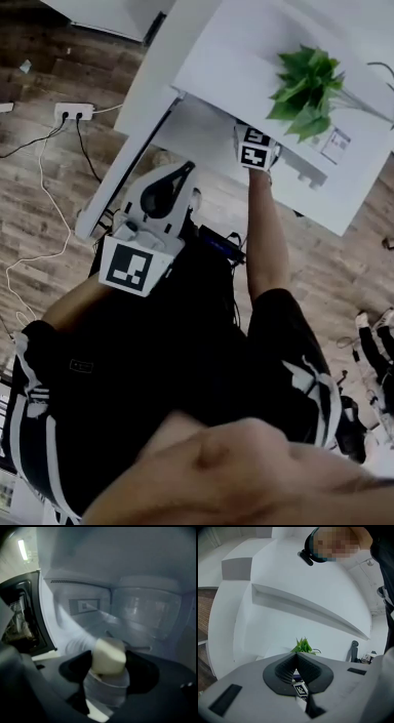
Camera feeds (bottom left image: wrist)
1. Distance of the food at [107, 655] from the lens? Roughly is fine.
Looks like 8 cm.
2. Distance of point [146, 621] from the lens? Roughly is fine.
Looks like 17 cm.
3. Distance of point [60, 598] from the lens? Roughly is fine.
Looks like 14 cm.
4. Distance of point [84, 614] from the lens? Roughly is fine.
Looks like 23 cm.
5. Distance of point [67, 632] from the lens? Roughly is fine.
Looks like 18 cm.
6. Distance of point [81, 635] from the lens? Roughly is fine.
Looks like 19 cm.
